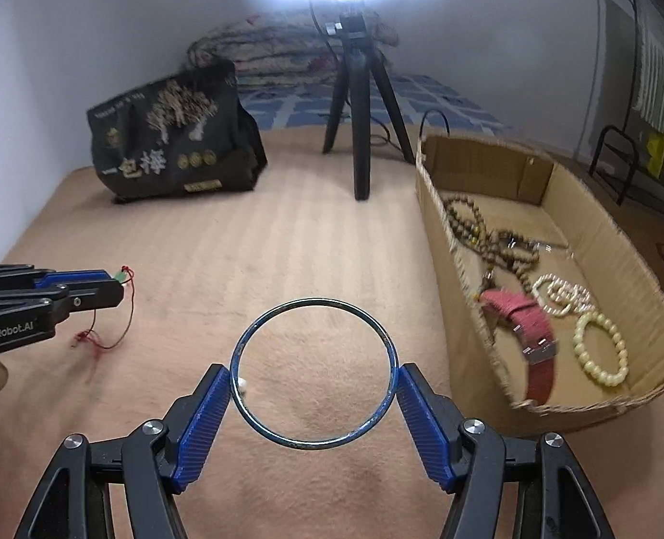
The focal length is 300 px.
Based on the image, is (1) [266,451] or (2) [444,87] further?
(2) [444,87]

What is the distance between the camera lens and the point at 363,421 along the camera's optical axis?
0.14 m

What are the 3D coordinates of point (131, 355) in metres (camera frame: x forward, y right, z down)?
(0.165, -0.140, 0.058)

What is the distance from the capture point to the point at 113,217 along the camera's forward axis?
304mm

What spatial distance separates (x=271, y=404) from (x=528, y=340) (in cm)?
13.1

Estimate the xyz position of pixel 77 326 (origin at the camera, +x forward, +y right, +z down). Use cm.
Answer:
(18.1, -21.9, 4.5)

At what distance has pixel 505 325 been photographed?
0.549 ft

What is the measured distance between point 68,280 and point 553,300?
0.34 meters

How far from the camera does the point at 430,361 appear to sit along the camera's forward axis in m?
0.16

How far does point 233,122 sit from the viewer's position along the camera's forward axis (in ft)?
0.86

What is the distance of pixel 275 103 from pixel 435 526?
0.83 m

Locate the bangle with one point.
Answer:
(315,374)

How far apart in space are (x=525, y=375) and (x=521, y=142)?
55.4 cm

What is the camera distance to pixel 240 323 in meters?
0.18

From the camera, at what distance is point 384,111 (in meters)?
0.59

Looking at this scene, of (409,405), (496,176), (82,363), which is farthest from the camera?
(496,176)

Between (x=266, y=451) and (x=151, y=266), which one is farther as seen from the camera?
(x=151, y=266)

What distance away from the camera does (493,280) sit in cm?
19.6

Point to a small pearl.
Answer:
[243, 383]
